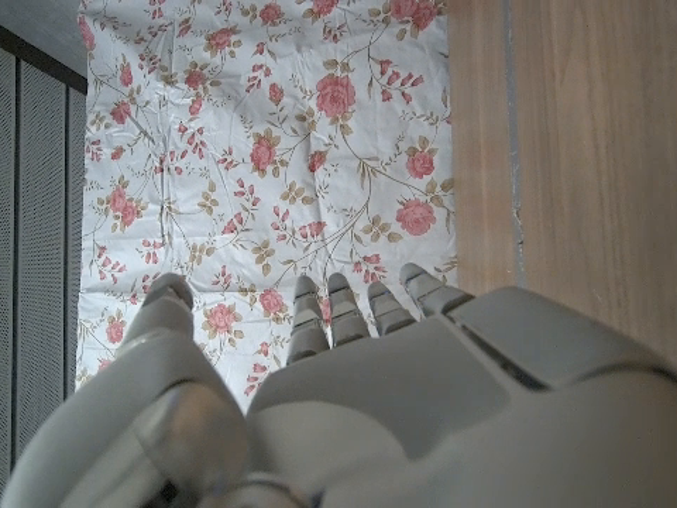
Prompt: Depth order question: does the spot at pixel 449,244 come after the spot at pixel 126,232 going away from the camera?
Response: No

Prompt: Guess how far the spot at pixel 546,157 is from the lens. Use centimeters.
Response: The z-distance from the camera to the spot at pixel 546,157 is 23.9 cm.

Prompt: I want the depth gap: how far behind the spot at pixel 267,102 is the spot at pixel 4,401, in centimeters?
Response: Taking the spot at pixel 267,102 as the reference, the spot at pixel 4,401 is farther away by 37.0 cm.

